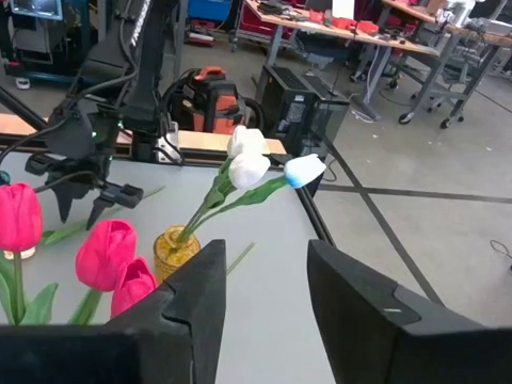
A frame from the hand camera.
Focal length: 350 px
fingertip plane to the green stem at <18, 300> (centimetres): 10.3
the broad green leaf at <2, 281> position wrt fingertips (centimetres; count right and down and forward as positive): -17.2, 8.4, 10.4
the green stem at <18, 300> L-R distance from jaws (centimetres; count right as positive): -16.4
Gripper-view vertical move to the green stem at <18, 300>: down
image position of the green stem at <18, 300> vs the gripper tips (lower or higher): lower
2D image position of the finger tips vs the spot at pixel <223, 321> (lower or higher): higher
